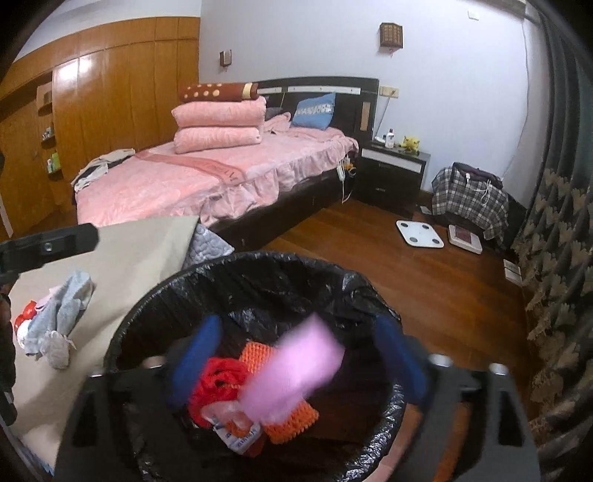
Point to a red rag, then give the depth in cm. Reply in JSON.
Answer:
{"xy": [215, 378], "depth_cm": 28.2}

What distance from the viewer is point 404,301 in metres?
0.94

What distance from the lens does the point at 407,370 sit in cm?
7.2

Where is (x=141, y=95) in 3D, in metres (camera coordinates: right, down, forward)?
(-2.164, -2.203, 2.039)

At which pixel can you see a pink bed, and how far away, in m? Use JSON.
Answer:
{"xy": [207, 178], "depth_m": 0.862}

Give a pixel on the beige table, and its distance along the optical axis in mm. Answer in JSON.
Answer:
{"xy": [137, 252], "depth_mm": 366}

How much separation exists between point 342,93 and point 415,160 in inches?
36.10

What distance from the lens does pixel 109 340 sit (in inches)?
8.27

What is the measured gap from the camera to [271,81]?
1.96 meters

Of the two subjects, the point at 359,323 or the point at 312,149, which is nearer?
the point at 359,323

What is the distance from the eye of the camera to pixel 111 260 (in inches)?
13.57

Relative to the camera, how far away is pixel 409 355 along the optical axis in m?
0.08

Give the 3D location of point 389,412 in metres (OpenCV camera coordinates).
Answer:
(0.077, 0.133, 0.144)

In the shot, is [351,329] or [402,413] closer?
[402,413]

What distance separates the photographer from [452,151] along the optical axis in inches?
53.13

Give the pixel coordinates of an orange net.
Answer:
(292, 419)

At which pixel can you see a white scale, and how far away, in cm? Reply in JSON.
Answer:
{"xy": [418, 234], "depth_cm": 135.5}

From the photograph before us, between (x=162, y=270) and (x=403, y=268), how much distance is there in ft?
3.62

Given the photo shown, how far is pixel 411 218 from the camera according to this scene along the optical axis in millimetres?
1528

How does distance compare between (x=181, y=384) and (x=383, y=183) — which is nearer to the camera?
(x=181, y=384)

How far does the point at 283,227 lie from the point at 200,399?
111.3 centimetres

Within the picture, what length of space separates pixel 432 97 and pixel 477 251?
47.99 inches

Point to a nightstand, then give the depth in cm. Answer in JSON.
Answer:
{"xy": [392, 174], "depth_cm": 144.6}
